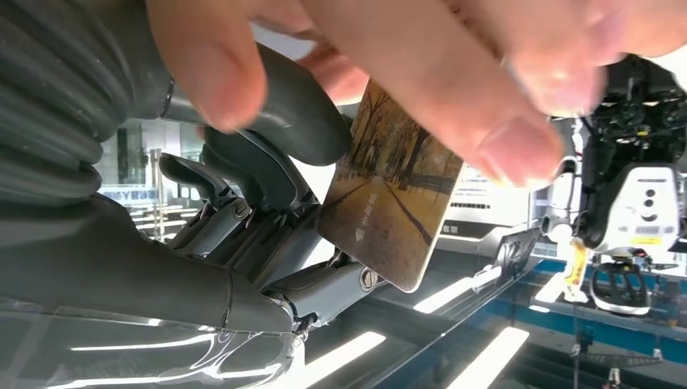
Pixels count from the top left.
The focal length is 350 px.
[request] What's the distance from my viewpoint to point [602, 181] (m)? Number only.
[reply] 1.47
[request] Estimate the distance that separates point [669, 113] and point [560, 218]. Use m. Number only.
[reply] 0.59
[request] Depth of point [608, 165] from the viewer (m)? Number only.
[reply] 1.45
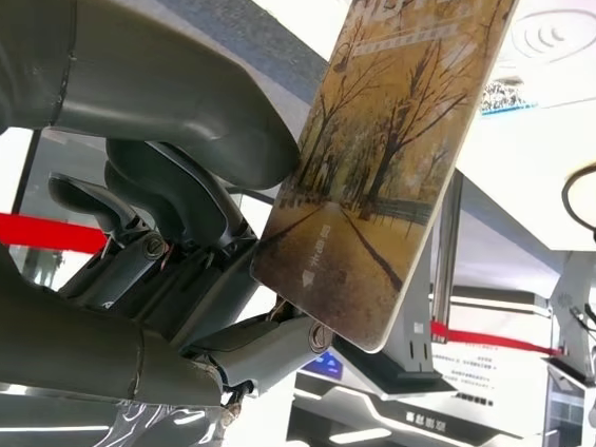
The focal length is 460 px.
[request] What's the distance from my viewpoint to point [493, 427] (m)? Number only.
[reply] 6.86
[request] Estimate the distance that separates point [523, 84] and point [527, 8]. Use m. Number only.
[reply] 0.04
[request] Depth of point [532, 430] from the viewer (m)? Number only.
[reply] 6.61
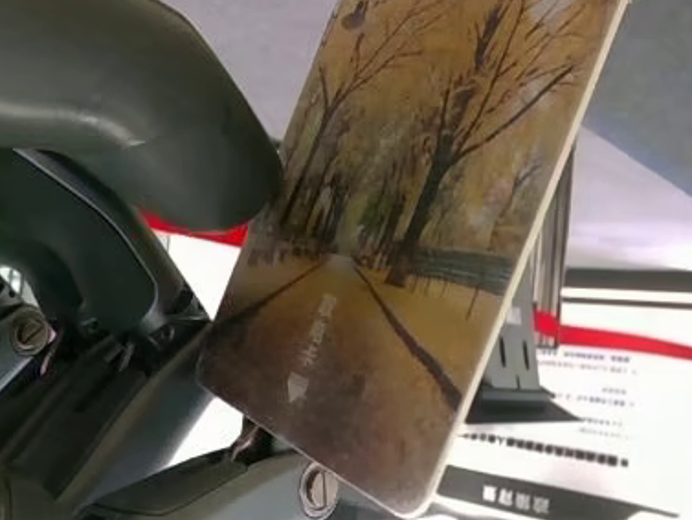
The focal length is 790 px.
[request] What's the distance from my viewpoint to point [301, 33] (m)? Number only.
[reply] 2.47
[request] Estimate the distance that separates point [494, 405] and point [588, 462]. Use m. Number only.
[reply] 6.81
[request] Depth of point [588, 462] from the viewer (m)? Number only.
[reply] 7.52
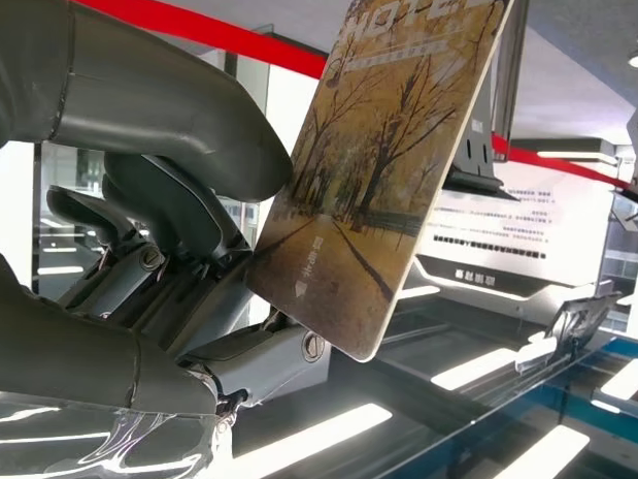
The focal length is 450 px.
[request] What's the distance from my viewpoint to point [439, 231] (m)? Number only.
[reply] 7.96
[request] Estimate the distance that separates point [548, 236] and point [439, 231]. Use m. Number only.
[reply] 1.67
[request] Depth of point [548, 236] from the viewer (m)? Number only.
[reply] 7.02
